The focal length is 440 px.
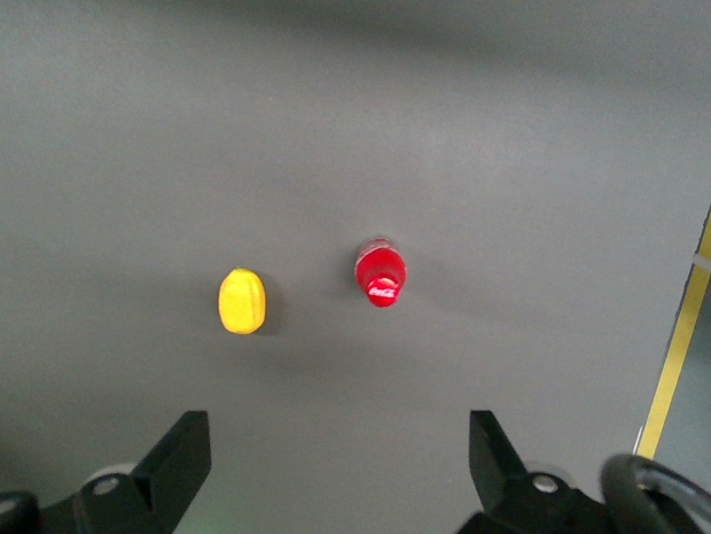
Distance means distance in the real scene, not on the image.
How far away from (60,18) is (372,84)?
0.358m

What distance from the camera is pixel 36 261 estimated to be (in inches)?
21.61

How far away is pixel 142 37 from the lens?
49.9 centimetres

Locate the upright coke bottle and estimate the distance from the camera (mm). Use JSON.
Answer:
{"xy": [381, 271], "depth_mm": 378}

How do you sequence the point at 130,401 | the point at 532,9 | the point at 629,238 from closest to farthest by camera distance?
the point at 532,9 → the point at 629,238 → the point at 130,401

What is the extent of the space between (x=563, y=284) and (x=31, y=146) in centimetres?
66.1

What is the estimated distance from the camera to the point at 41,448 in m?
0.596

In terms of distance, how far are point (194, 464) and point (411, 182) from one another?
43.6 cm

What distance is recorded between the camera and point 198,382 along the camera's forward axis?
574 mm

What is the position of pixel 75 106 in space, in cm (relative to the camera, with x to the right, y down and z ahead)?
(-32.6, -18.7, 51.4)

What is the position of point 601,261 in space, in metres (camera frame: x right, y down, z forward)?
(0.300, -0.007, 0.532)

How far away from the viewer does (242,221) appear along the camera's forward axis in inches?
21.02

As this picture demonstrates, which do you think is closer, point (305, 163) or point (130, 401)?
point (305, 163)

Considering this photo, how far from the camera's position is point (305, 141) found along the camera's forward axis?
0.515 meters

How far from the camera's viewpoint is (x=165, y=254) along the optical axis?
544mm

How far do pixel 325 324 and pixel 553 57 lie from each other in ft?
1.341

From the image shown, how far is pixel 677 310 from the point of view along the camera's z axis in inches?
21.35

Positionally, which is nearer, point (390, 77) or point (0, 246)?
point (390, 77)
